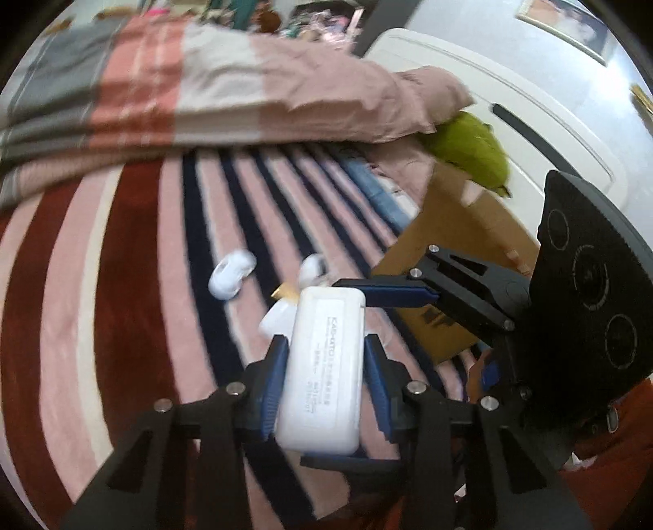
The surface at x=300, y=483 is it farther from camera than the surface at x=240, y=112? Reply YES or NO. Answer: NO
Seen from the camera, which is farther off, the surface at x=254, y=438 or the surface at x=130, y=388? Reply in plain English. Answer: That's the surface at x=130, y=388.
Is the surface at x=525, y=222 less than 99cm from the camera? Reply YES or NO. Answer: YES
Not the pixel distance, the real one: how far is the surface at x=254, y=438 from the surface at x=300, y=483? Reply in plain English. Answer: ~14.3cm
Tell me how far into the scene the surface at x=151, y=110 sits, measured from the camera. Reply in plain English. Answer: 25.5cm, roughly.
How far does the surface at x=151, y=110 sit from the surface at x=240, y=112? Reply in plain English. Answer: approx 16.0cm
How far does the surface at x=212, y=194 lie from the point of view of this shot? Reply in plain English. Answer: Close to 32.1cm.
